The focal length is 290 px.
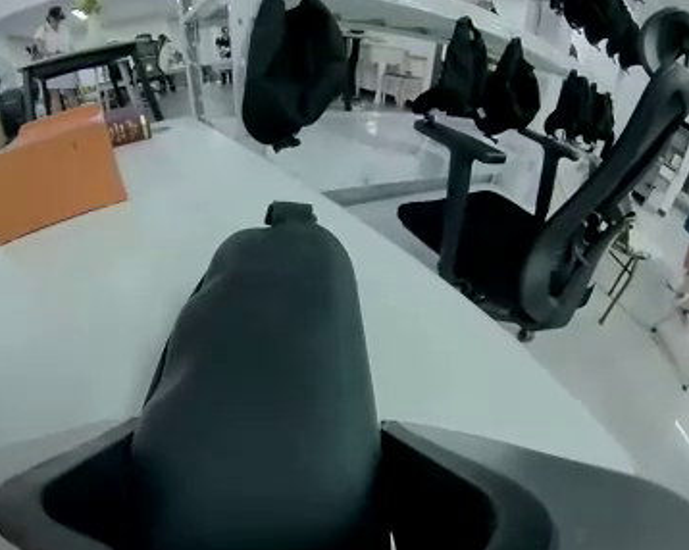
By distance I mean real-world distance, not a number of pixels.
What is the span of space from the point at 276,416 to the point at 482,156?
2.262ft

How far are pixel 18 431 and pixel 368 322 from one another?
19.3 cm

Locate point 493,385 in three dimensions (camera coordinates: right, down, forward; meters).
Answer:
(0.079, 0.056, 0.144)

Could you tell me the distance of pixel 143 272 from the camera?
16.6 cm

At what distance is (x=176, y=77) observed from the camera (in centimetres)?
335.4

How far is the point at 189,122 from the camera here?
1.636 feet

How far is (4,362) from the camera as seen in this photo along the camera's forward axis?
0.299 feet

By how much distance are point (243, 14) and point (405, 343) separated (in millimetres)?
487

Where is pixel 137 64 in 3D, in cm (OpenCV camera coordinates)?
(-89.4, -100.6, 94.5)

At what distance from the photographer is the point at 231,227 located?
8.58 inches

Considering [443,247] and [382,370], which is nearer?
[382,370]

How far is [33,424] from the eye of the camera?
7.7 centimetres

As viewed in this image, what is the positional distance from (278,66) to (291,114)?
0.07m

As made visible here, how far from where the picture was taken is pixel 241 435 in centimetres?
6.9

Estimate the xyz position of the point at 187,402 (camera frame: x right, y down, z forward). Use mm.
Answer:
(-44, 38, 72)

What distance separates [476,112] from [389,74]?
3.10m

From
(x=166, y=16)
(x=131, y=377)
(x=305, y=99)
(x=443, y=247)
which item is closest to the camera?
(x=131, y=377)

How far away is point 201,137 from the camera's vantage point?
411mm

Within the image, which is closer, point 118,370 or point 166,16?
point 118,370

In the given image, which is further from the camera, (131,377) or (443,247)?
(443,247)

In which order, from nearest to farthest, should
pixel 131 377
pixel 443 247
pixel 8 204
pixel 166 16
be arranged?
pixel 131 377
pixel 8 204
pixel 443 247
pixel 166 16

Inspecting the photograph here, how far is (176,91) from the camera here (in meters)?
3.45

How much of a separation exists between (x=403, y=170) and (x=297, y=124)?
36.2 cm
